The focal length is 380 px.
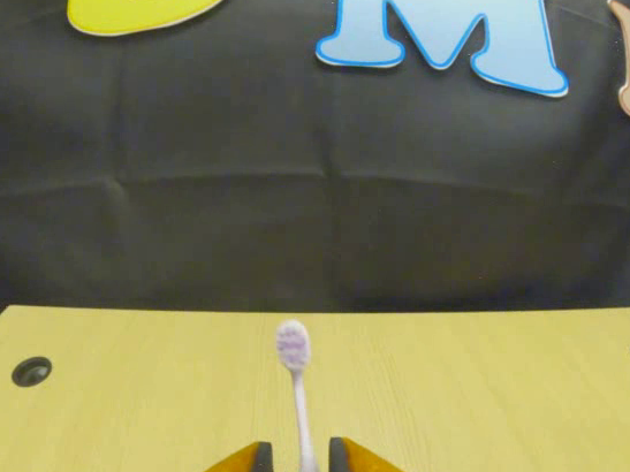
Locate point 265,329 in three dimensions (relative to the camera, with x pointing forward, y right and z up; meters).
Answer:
(0.462, -0.064, -0.138)

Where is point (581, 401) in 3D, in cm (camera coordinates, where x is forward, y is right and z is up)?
(32.4, 33.9, -20.8)

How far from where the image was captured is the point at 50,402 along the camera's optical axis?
11.35 inches

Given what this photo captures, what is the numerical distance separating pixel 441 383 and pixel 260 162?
0.385m

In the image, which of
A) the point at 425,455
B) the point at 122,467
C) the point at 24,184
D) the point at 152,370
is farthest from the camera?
the point at 24,184

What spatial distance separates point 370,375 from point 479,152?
0.390 m

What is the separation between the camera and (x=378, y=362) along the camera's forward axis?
0.409 meters

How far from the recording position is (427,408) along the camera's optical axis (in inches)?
13.10

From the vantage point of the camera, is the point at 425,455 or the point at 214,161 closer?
the point at 425,455

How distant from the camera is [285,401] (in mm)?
339

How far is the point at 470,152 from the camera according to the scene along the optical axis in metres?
0.501

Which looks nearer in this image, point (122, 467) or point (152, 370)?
point (122, 467)

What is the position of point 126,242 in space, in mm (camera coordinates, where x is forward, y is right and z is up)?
(494, -277, -2)

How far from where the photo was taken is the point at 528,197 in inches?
20.16

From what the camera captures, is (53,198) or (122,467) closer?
(122,467)

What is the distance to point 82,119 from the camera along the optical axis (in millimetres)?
437

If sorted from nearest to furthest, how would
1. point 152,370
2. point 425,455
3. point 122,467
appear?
point 122,467, point 425,455, point 152,370

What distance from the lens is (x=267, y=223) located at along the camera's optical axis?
506 millimetres

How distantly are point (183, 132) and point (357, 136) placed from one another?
0.759ft

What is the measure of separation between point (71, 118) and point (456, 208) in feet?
1.928

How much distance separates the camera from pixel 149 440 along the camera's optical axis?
26.8 cm

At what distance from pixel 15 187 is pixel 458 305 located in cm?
75.9

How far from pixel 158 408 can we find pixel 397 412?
0.815 feet
